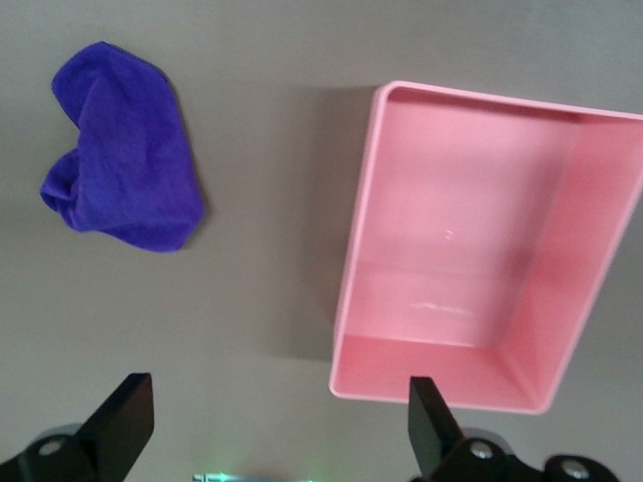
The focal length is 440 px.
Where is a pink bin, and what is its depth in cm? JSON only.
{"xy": [495, 201], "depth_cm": 48.1}
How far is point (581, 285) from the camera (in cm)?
43.0
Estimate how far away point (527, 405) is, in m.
0.473
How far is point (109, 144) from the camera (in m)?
0.417
